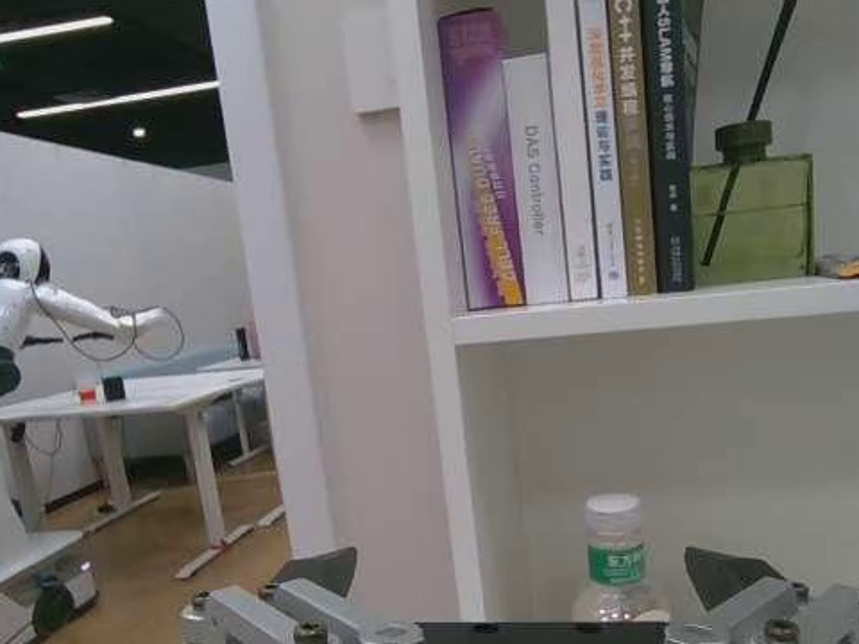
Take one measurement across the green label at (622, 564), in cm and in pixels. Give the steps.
Physical size ≈ 3.9 cm
Opposite edges: (589, 564), (645, 564)
Size in pixels = 645 - 589 = 56 px
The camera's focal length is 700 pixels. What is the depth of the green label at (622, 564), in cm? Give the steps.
Distance = focal length · physical size / size in pixels = 700 · 3.9 / 56 = 48.8 cm
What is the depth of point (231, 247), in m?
5.684
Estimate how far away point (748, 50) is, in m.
0.613
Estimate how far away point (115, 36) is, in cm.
537.0
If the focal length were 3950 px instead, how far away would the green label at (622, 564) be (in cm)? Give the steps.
Distance = focal length · physical size / size in pixels = 3950 · 3.9 / 56 = 275.1 cm
